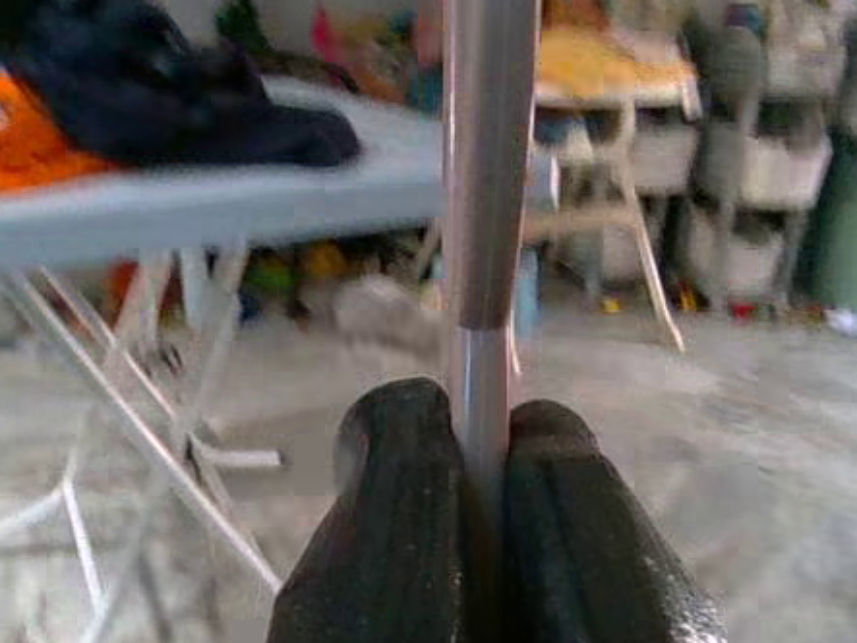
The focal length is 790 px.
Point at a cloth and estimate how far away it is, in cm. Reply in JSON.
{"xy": [140, 97], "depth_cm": 63.5}
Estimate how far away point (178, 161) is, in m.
0.682
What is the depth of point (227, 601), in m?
1.240
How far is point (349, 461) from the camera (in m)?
0.080
